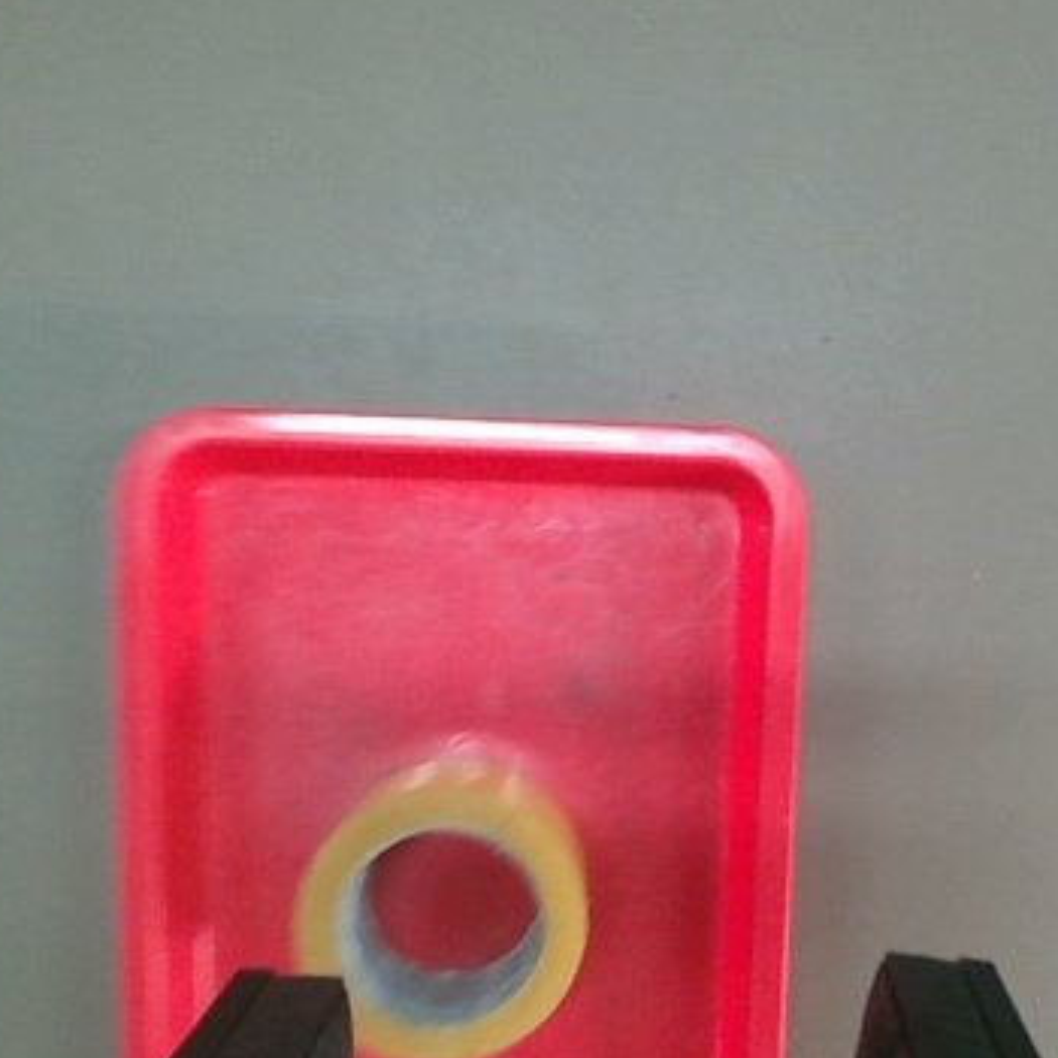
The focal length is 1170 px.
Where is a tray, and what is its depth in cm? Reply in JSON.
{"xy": [201, 645], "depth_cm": 47.2}
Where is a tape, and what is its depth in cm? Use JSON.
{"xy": [572, 929], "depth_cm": 46.3}
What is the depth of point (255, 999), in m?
0.208
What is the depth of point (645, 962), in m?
0.502
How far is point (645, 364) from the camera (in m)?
0.478
